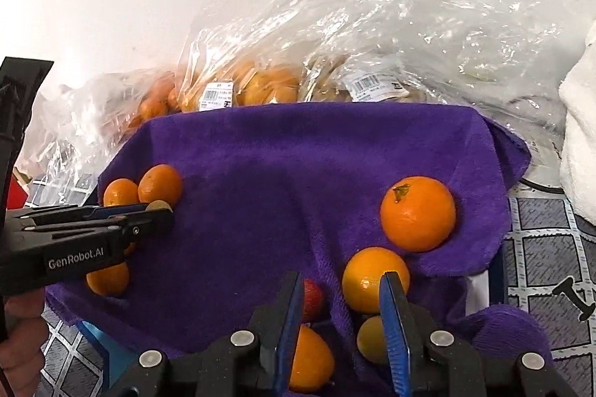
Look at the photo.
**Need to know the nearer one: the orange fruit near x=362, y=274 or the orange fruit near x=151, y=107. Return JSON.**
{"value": "orange fruit near x=362, y=274"}

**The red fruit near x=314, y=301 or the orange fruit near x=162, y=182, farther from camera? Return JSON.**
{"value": "orange fruit"}

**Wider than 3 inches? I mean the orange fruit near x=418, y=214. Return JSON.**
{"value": false}

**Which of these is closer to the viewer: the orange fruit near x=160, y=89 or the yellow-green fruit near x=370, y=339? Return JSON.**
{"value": "yellow-green fruit"}

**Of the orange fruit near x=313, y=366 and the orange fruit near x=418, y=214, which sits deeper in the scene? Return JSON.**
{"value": "orange fruit near x=418, y=214"}

